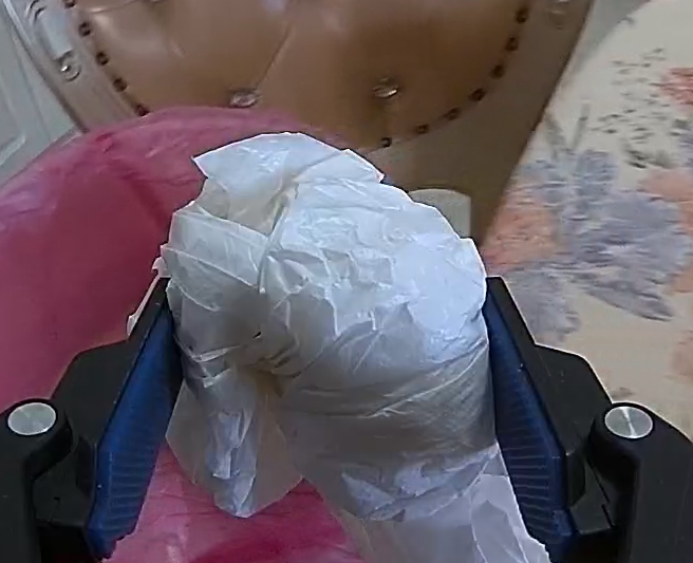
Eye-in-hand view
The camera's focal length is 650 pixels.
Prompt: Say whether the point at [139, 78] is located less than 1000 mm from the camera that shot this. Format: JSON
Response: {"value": true}

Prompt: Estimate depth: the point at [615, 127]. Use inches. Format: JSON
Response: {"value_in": 13.9}

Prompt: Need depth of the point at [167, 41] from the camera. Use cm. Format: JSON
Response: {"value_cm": 50.7}

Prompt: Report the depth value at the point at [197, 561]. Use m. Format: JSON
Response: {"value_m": 0.186}

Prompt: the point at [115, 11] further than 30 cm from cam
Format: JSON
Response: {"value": true}

